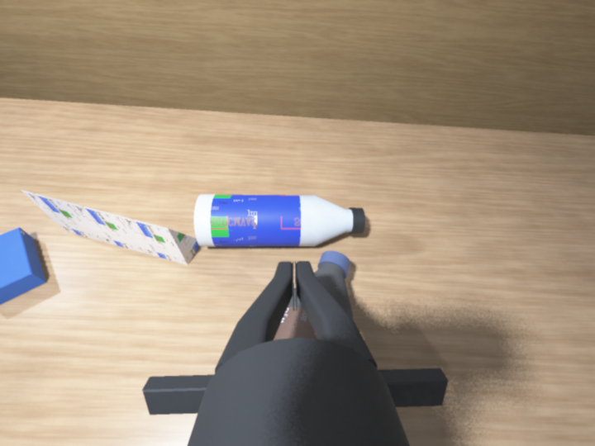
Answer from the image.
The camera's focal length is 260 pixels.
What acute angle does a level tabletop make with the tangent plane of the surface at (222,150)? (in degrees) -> 0°
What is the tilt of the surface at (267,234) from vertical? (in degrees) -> 19°
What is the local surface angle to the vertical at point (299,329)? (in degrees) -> 72°
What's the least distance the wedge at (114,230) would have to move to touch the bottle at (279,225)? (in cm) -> 0.5 cm
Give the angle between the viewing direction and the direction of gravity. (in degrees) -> 38°
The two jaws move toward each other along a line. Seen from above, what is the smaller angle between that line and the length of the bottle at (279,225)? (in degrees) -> 1°
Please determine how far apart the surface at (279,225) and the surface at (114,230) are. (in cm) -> 16.5 cm
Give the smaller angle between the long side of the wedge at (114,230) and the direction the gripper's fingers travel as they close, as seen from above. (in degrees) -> 16°
